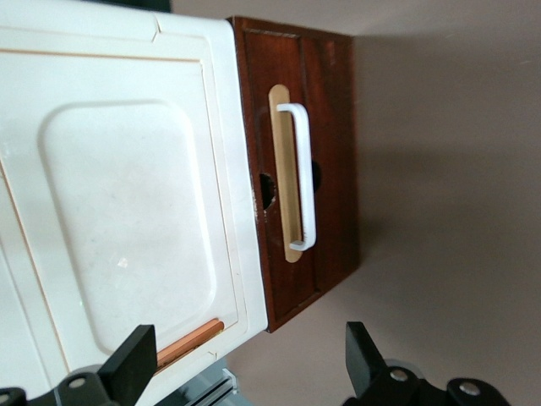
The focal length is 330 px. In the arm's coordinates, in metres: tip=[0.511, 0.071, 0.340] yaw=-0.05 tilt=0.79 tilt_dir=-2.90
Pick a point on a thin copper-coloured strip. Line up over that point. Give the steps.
Thin copper-coloured strip: pixel (190, 343)
Where the gripper would land: (455, 175)
Error right in the image ≈ -0.132 m
Error up in the image ≈ -0.133 m
Image right, in the arm's axes = (cos(yaw), sin(yaw)) = (cos(-0.05), sin(-0.05)) = (0.999, -0.050)
Image up, in the arm's axes = (-sin(yaw), cos(yaw)) = (0.050, 0.999)
Move = error right * image right + error up * image up = -0.132 * (0.999, -0.050) + (-0.133) * (0.050, 0.999) = (-0.139, -0.126) m
Goal = tip + move = (0.511, 0.071) + (-0.139, -0.126) = (0.372, -0.055) m
Distance to move = sqrt((-0.139)^2 + (-0.126)^2) = 0.188 m
Lined up to begin with (within 0.02 m)? 0.188 >= 0.02, so no
